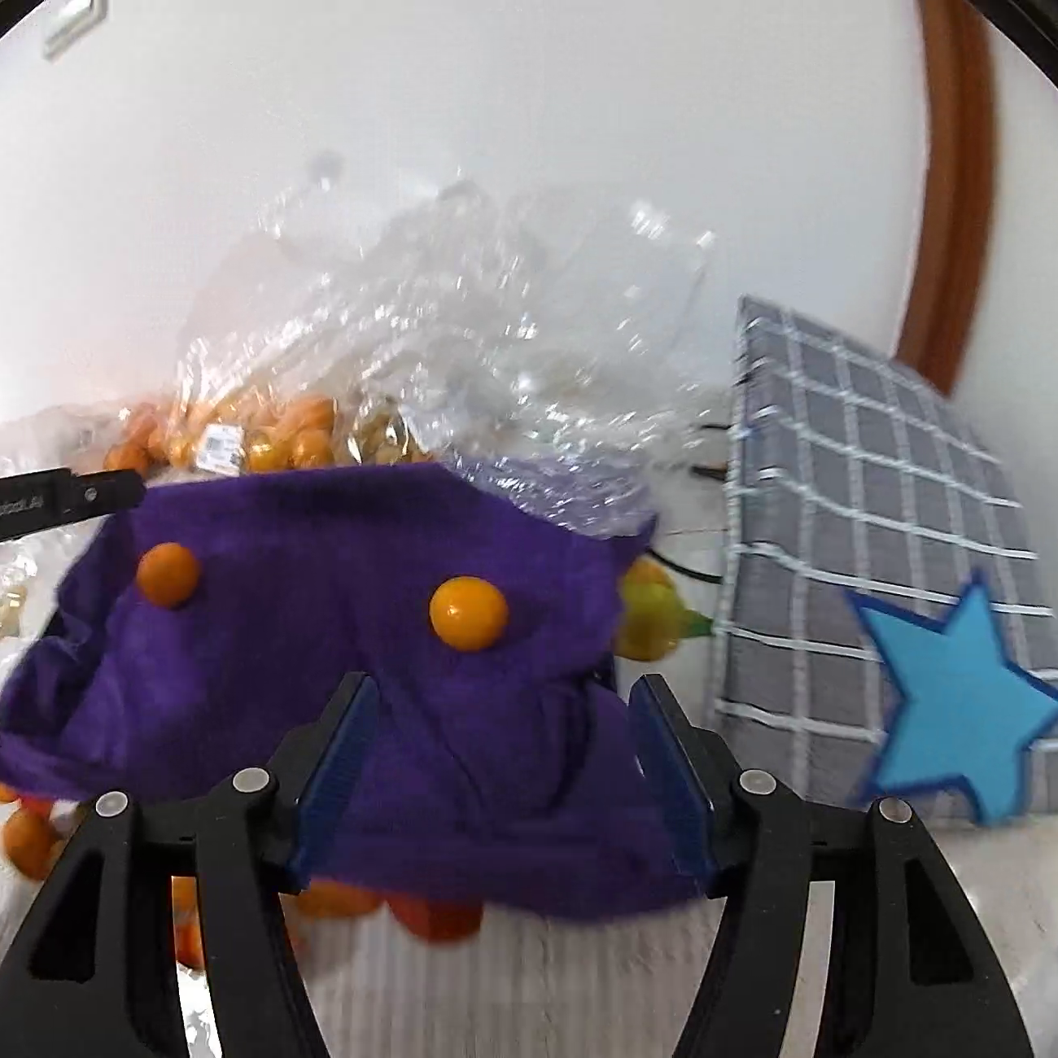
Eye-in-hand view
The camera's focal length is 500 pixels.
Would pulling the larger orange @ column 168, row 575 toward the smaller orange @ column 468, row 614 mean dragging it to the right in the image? yes
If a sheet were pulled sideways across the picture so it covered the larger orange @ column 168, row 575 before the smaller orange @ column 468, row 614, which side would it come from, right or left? left
